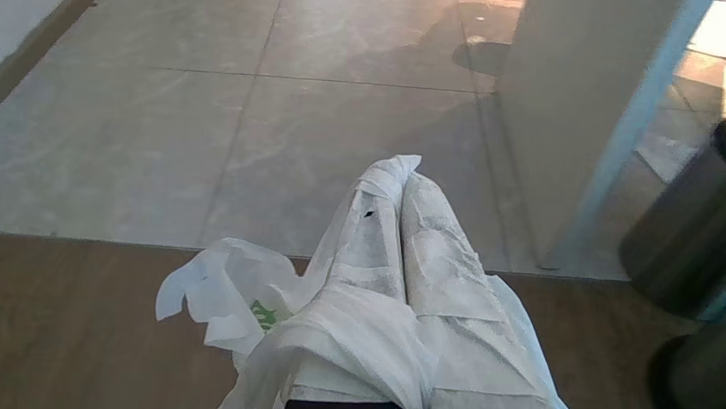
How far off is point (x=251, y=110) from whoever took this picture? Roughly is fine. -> About 1.3 m from the camera.
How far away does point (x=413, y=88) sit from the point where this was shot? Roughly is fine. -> That's 1.4 m.
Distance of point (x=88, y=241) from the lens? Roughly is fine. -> I'd estimate 1.0 m.
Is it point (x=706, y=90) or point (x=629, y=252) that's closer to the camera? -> That's point (x=629, y=252).
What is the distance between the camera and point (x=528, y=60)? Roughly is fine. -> The depth is 1.2 m.
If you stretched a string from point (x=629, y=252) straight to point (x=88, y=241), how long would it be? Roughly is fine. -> That's roughly 1.1 m.
